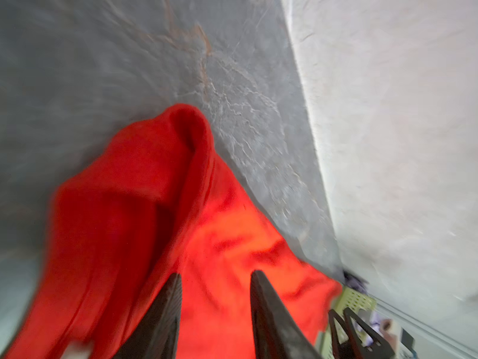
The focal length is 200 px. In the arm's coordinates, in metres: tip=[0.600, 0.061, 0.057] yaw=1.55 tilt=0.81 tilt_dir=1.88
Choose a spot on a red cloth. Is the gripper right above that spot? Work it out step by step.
Red cloth: at (184, 229)
Going straight down, the gripper lands at: (177, 258)
Error right in the picture ≈ 0.001 m
Error up in the picture ≈ 0.019 m
Picture right, in the arm's axes = (cos(yaw), sin(yaw)) = (cos(1.55), sin(1.55)) = (0.021, 1.000)
Picture up, in the arm's axes = (-sin(yaw), cos(yaw)) = (-1.000, 0.021)
Move = error right × picture right + error up × picture up = 0.001 × (0.021, 1.000) + 0.019 × (-1.000, 0.021) = (-0.019, 0.001) m
Goal = tip + move = (0.600, 0.061) + (-0.019, 0.001) = (0.581, 0.062) m
Distance to move = √((-0.019)² + 0.001²) = 0.019 m
Lined up (within 0.02 m)? 0.019 < 0.02, so yes
